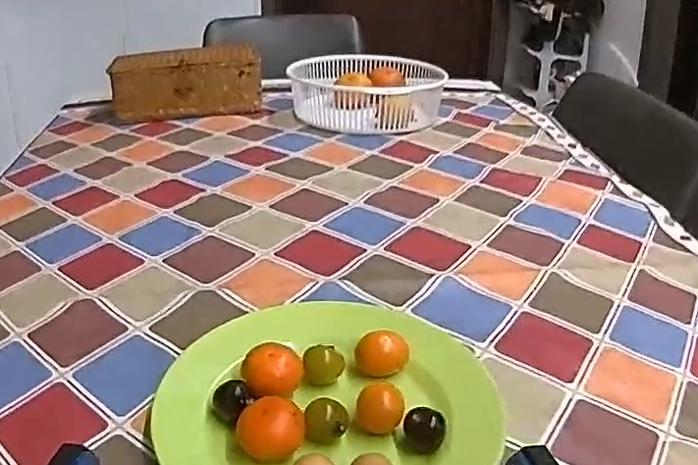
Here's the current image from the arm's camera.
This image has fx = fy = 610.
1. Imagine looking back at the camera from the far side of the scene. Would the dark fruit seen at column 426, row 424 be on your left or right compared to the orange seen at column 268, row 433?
Left.
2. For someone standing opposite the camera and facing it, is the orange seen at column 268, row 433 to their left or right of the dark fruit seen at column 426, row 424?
Right.
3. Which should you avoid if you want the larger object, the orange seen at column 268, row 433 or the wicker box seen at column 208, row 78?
The orange.
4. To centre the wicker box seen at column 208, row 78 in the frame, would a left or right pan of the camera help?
Left.
